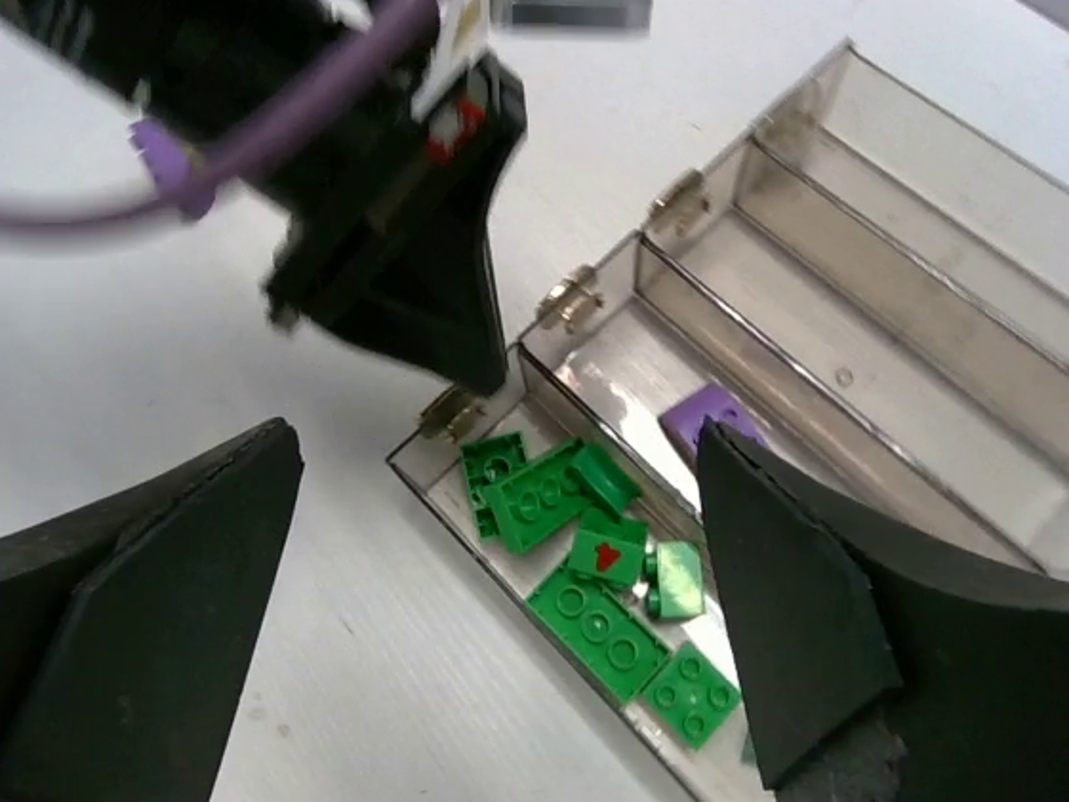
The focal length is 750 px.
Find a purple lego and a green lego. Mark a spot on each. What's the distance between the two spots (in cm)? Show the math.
Purple lego: at (683, 421), depth ~ 36.5 cm
Green lego: at (690, 696), depth ~ 31.8 cm
Offset in the image plane ~ 11.4 cm
Depth offset = 36.5 - 31.8 = 4.7 cm
Total distance = sqrt(offset in the image plane**2 + depth offset**2) = sqrt(11.4**2 + 4.7**2) = 12.3 cm
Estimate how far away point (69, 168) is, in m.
0.487
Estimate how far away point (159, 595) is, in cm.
9.3
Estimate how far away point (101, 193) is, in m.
0.477
